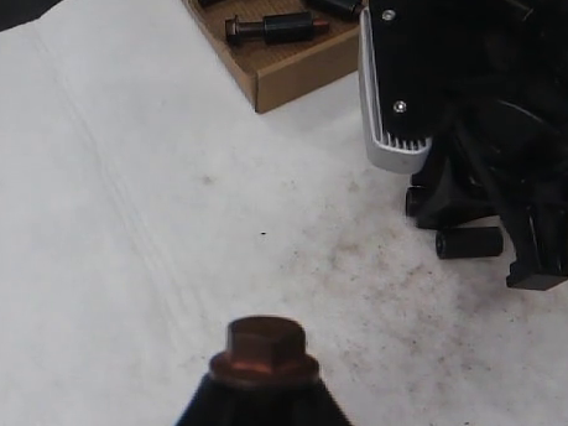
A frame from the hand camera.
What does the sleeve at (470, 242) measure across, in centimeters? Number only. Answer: 1.8
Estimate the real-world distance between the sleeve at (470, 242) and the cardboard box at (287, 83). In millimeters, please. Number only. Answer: 153
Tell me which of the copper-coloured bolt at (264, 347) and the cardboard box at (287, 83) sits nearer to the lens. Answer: copper-coloured bolt
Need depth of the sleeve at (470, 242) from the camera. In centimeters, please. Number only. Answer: 35.2
